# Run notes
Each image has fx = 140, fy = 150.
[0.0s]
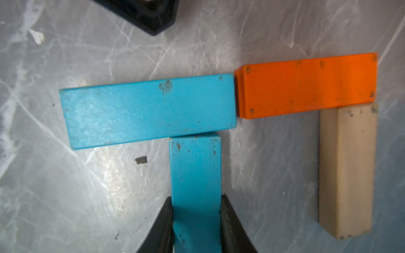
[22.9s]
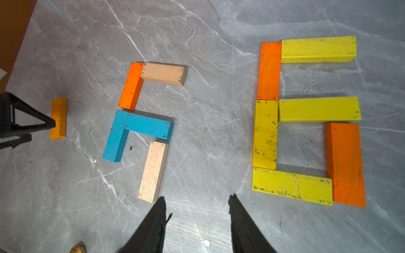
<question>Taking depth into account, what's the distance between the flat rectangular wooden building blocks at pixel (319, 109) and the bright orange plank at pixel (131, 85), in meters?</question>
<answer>The distance is about 0.310m.</answer>
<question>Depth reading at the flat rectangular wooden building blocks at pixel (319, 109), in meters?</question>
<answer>Roughly 0.188m.</answer>
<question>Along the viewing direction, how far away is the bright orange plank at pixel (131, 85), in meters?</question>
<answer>About 0.279m from the camera.</answer>
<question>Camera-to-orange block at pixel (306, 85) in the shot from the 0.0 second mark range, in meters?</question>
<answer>Looks like 0.085m.</answer>
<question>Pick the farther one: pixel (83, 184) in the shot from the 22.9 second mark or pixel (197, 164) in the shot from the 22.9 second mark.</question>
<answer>The more distant is pixel (83, 184) in the shot from the 22.9 second mark.</answer>
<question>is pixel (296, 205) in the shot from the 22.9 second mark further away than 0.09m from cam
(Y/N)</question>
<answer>Y.</answer>
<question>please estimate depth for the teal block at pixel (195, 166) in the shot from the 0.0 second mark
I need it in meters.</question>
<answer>The camera is 0.080m from the teal block at pixel (195, 166) in the shot from the 0.0 second mark.</answer>
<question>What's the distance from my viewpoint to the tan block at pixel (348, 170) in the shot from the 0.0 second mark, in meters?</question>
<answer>Maybe 0.095m.</answer>
